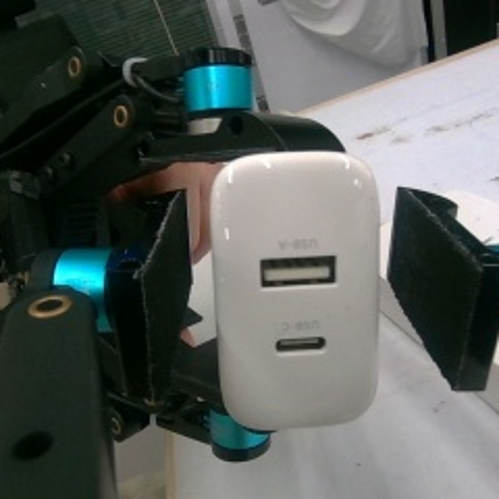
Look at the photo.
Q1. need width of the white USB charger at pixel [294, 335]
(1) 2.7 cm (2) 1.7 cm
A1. 1

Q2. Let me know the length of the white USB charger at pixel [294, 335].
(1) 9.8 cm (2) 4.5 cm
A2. 2

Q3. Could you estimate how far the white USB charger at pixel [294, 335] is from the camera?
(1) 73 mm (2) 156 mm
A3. 1

